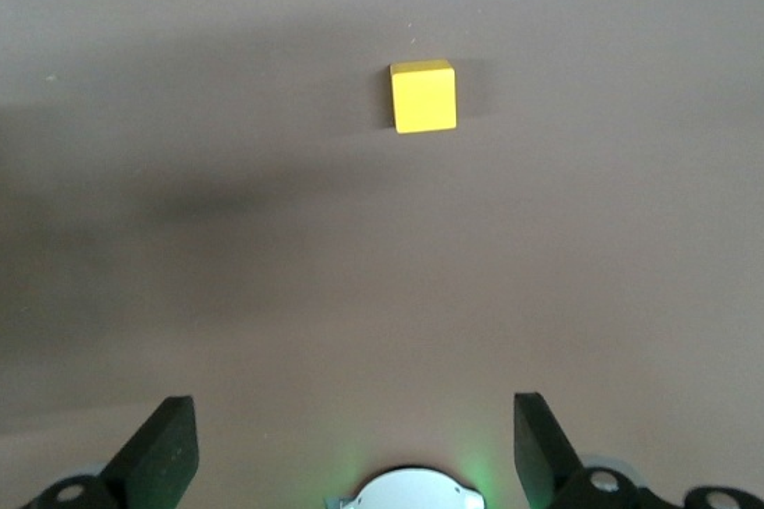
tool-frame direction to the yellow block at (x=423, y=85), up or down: up
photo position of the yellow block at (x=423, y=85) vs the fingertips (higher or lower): higher
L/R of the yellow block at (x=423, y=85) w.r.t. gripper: right
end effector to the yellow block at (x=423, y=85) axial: 0.290 m
